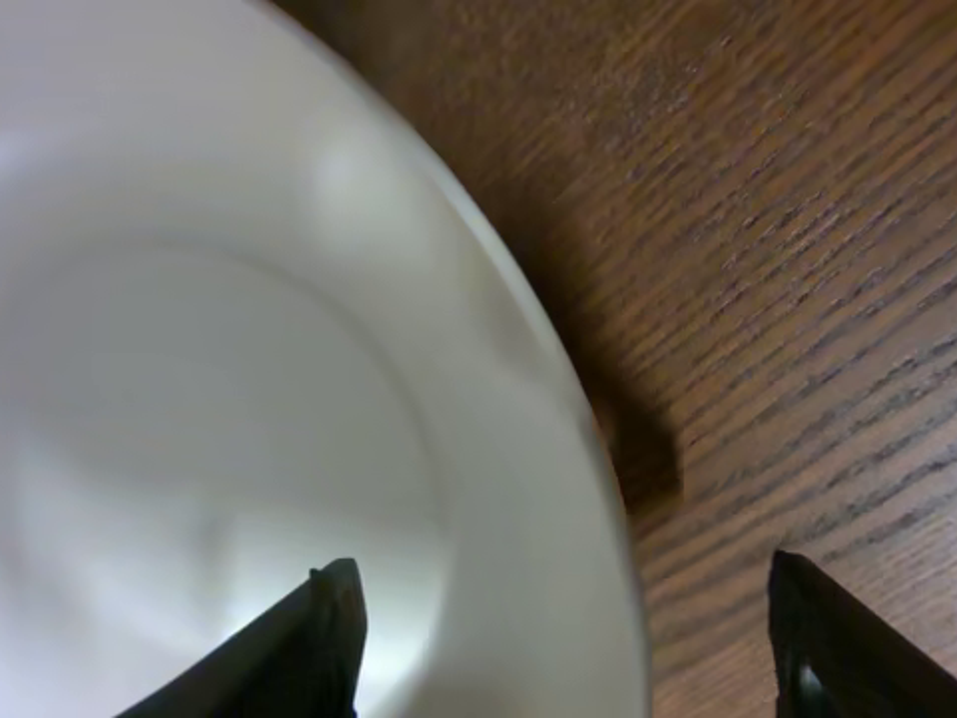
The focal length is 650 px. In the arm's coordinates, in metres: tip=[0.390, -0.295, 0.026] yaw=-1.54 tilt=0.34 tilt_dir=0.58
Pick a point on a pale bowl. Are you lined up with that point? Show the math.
Pale bowl: pixel (160, 401)
Spot straight below the gripper: (572, 534)
Gap right in the picture ≈ -0.087 m
Gap up in the picture ≈ 0.020 m
Picture right, in the arm's axes = (cos(yaw), sin(yaw)) = (cos(-1.54), sin(-1.54)) = (0.031, -1.000)
Picture up, in the arm's axes = (-sin(yaw), cos(yaw)) = (1.000, 0.031)
Move = gap right · picture right + gap up · picture up = -0.087 · (0.031, -1.000) + 0.020 · (1.000, 0.031) = (0.017, 0.088) m
New position = tip + move = (0.390, -0.295) + (0.017, 0.088) = (0.407, -0.207) m
Distance to move = √(0.017² + 0.088²) = 0.090 m
Lined up (within 0.02 m)? 0.090 ≥ 0.02, so no
